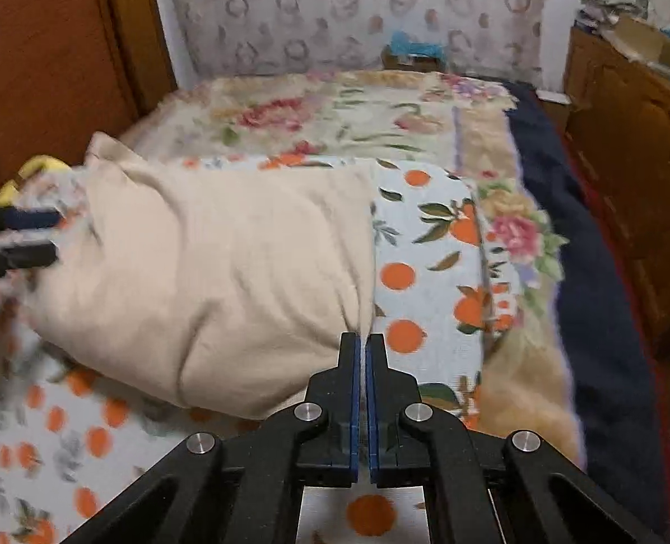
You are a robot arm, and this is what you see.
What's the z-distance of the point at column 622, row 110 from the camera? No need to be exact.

About 0.9 m.

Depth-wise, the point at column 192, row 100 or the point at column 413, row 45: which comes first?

The point at column 192, row 100, it seems.

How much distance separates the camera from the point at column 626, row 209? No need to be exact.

It's about 1.0 m away.

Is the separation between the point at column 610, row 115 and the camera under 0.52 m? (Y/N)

N.

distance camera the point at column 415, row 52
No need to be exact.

About 1.6 m from the camera.

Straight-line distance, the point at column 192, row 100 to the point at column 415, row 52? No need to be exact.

Approximately 1.2 m.

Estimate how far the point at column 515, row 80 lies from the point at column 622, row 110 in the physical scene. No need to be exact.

That's roughly 0.8 m.

